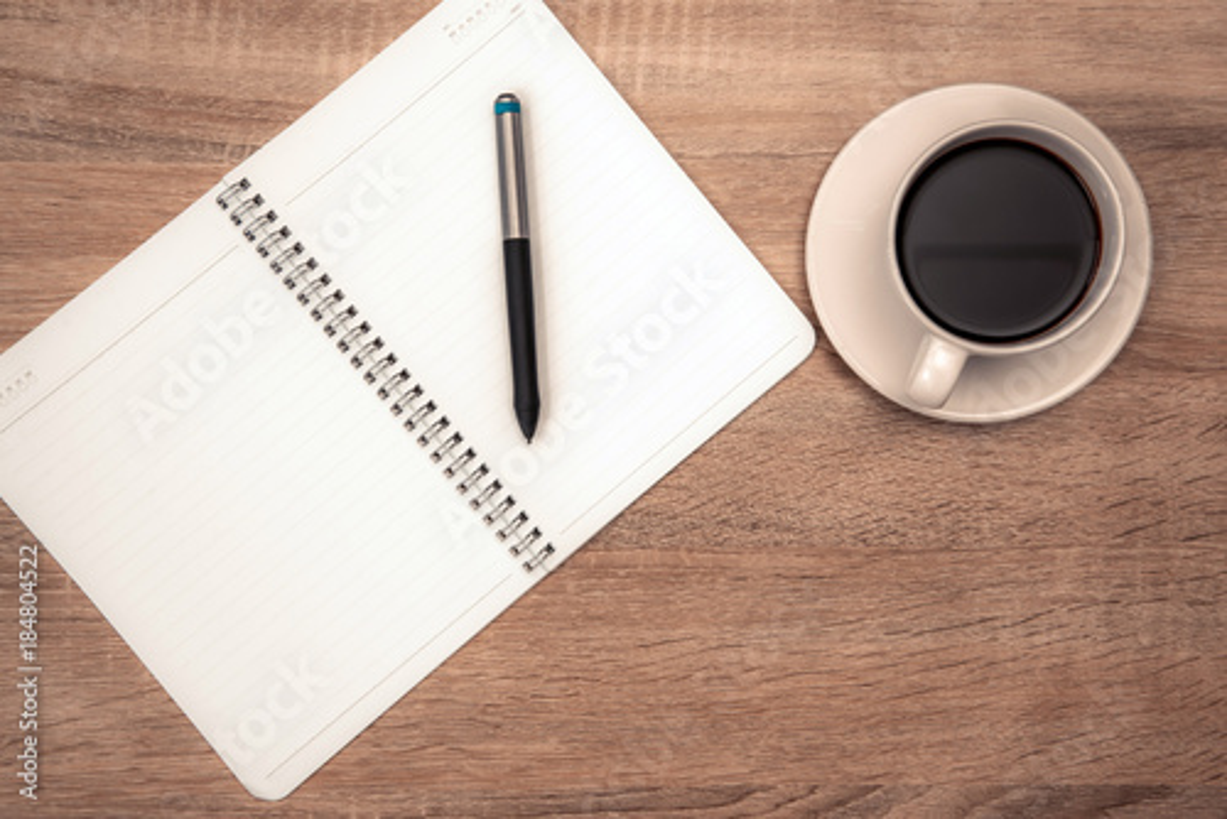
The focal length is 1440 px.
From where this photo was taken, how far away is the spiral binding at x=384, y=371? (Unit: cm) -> 63.3 cm
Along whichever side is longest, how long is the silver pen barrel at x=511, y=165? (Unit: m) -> 0.062 m
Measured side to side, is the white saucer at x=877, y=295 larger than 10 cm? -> Yep
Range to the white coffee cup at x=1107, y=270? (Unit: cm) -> 56.2 cm
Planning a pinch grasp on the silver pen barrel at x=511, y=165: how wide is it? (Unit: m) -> 0.011 m
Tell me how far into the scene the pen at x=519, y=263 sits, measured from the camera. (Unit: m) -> 0.620 m
